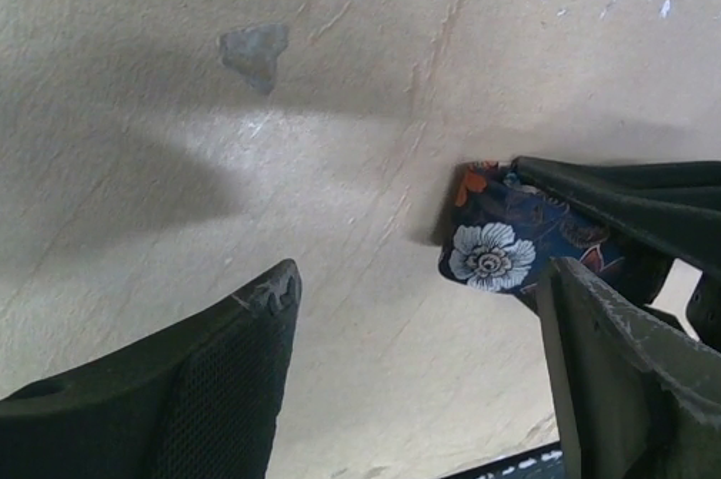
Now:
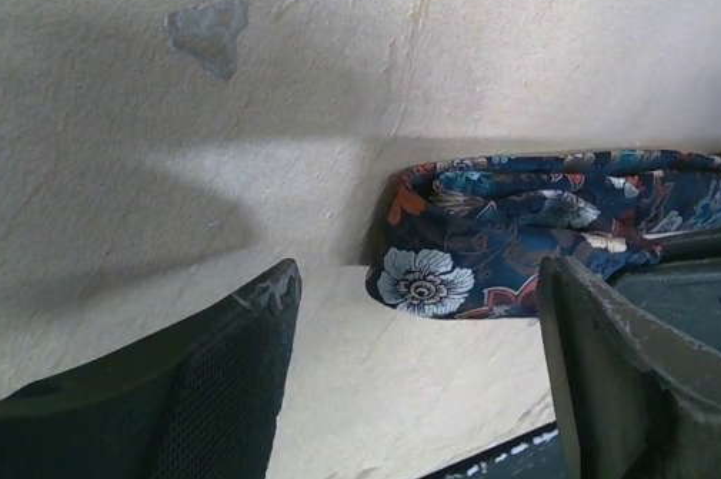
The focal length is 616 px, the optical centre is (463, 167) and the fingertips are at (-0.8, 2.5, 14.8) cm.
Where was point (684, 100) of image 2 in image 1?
[699, 130]
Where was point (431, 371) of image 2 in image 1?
[442, 377]
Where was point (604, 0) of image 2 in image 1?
[618, 34]
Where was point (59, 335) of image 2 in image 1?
[108, 312]
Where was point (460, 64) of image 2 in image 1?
[478, 89]
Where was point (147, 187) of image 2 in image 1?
[192, 185]
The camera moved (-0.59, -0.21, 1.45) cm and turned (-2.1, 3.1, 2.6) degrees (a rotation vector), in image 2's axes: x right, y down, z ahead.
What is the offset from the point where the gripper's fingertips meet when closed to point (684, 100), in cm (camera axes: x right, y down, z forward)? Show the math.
Match in image 1: (699, 130)
Lens distortion: small
Corrected for the turn = (699, 130) rotated by (2.1, -3.1, -2.6) degrees = (660, 98)
Shift in x = 660 - 684 = -24 px
Pixels from centre = 660 - 463 = 197 px
Depth = (focal length * move right - pixels from centre * move ahead) / shift = (616 * (-0.59) - 197 * 1.45) / (-24) = (-363.44 - 285.65) / (-24) = -649.09 / (-24) = 27.0 cm
Right of the camera = (x - centre x) * depth / focal length = (684 - 463) * 27.0 / 616 = 9.7 cm
Down from the camera = (y - centre y) * depth / focal length = (100 - 167) * 27.0 / 616 = -2.9 cm
From the fingertips = (right, down, depth) - fingertips = (9.7, -2.9, 27.0) - (-0.8, 2.5, 14.8) = (10.5, -5.4, 12.2) cm
Between the fingers? no
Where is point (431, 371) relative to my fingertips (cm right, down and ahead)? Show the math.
Match in image 1: (442, 377)
Lens distortion: small
Corrected for the turn = (442, 377) rotated by (2.1, -3.1, -2.6) degrees = (418, 354)
Shift in y = 354 - 371 = -17 px
Pixels from centre = 354 - 167 = 187 px
Depth = (focal length * move down - pixels from centre * move ahead) / shift = (616 * (-0.21) - 187 * 1.45) / (-17) = (-129.36 - 271.15) / (-17) = -400.51 / (-17) = 23.6 cm
Right of the camera = (x - centre x) * depth / focal length = (431 - 463) * 23.6 / 616 = -1.2 cm
Down from the camera = (y - centre y) * depth / focal length = (371 - 167) * 23.6 / 616 = 7.8 cm
From the fingertips = (right, down, depth) - fingertips = (-1.2, 7.8, 23.6) - (-0.8, 2.5, 14.8) = (-0.4, 5.3, 8.8) cm
Between the fingers? no
